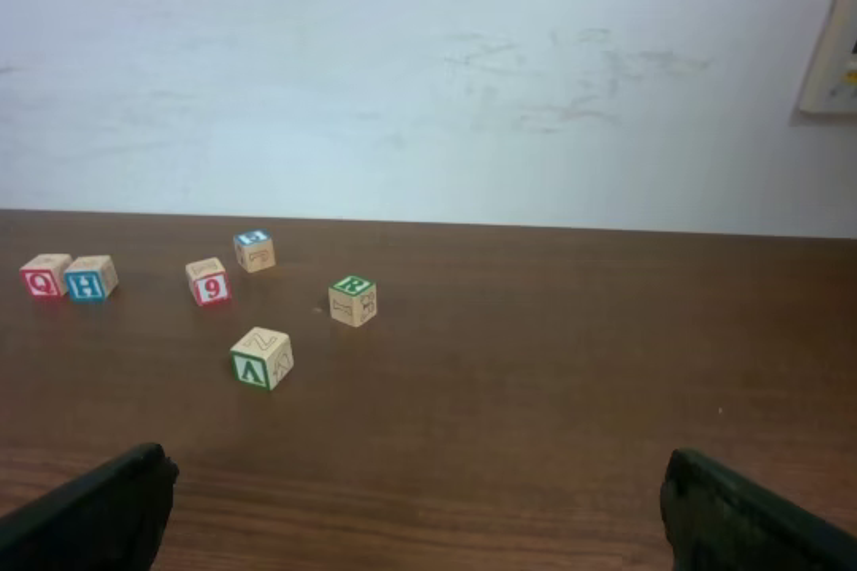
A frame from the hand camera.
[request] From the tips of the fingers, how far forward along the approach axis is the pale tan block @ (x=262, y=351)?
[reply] 23.3 centimeters
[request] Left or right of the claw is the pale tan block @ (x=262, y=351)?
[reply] Left
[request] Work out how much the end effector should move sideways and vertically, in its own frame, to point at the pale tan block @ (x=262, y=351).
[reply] Left by 10.7 centimeters, then down by 12.0 centimeters
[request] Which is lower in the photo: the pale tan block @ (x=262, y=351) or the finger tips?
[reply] The finger tips
